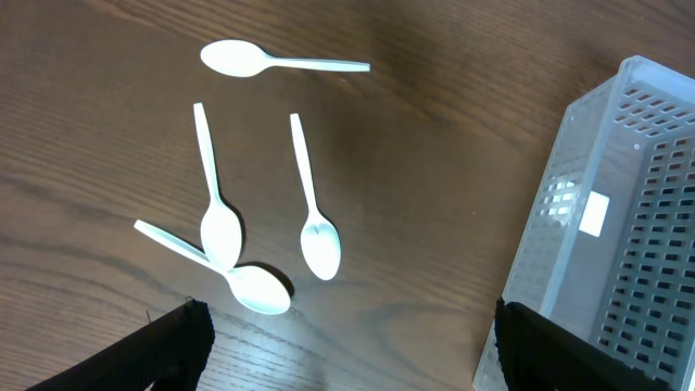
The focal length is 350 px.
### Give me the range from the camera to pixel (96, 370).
around 6.1 cm

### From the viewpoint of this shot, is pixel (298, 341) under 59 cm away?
yes

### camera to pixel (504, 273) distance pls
around 36.5 cm

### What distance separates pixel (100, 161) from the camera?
around 34.1 cm

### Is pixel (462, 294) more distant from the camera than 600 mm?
no

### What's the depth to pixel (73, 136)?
around 34.1 cm

